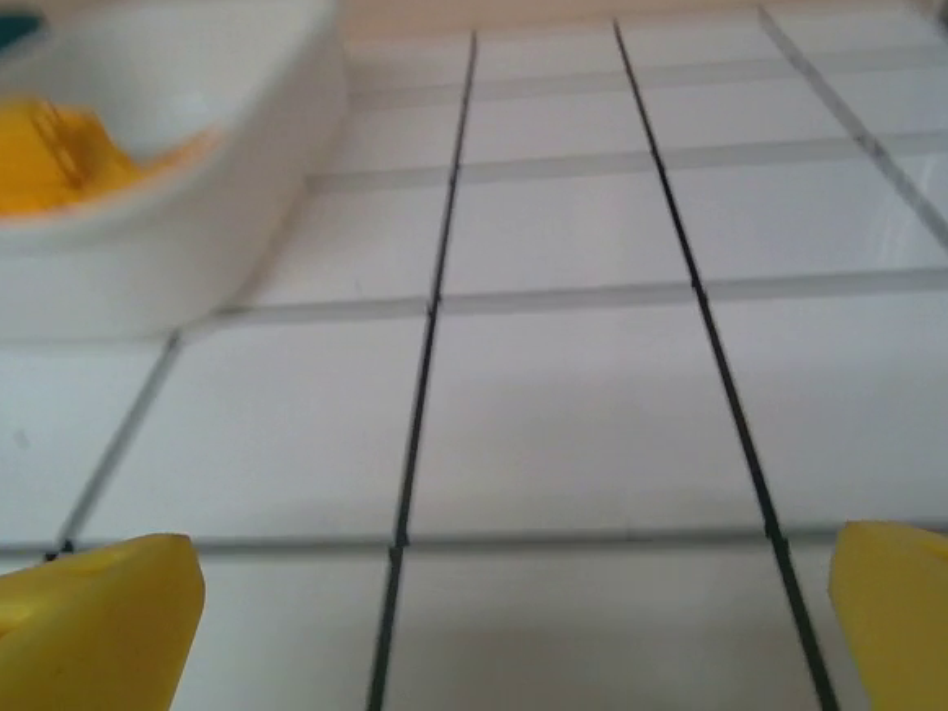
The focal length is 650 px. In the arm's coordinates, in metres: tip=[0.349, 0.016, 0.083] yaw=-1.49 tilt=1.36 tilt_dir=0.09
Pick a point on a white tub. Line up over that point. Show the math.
White tub: at (155, 222)
Going straight down, the gripper lands: below the picture
Error right in the picture ≈ -0.114 m
Error up in the picture ≈ 0.134 m
Picture right, in the arm's axes = (cos(yaw), sin(yaw)) = (cos(-1.49), sin(-1.49)) = (0.081, -0.997)
Picture up, in the arm's axes = (-sin(yaw), cos(yaw)) = (0.997, 0.081)
Move = error right × picture right + error up × picture up = -0.114 × (0.081, -0.997) + 0.134 × (0.997, 0.081) = (0.124, 0.125) m
Target = tip + move = (0.349, 0.016) + (0.124, 0.125) = (0.473, 0.141) m
Length of the move = √(0.124² + 0.125²) = 0.176 m
Lined up before moving (within 0.02 m)? 0.176 ≥ 0.02, so no
